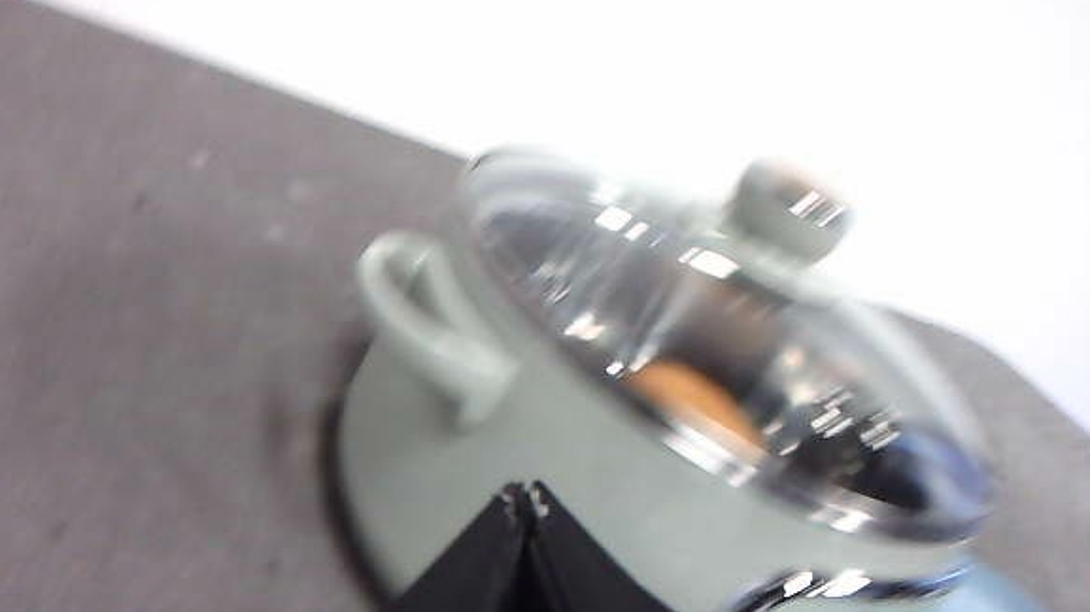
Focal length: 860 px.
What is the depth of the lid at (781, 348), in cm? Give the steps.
Physical size ≈ 22.5 cm
Edge pixels: (574, 164), (978, 522)
Apparent size = √((978 − 574)² + (522 − 164)²) = 540 px
Distance = focal length × physical size / apparent size = 860 × 22.5 / 540 = 35.8 cm
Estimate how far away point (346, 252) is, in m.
0.56
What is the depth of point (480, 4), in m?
0.76
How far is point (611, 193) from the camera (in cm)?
41.2
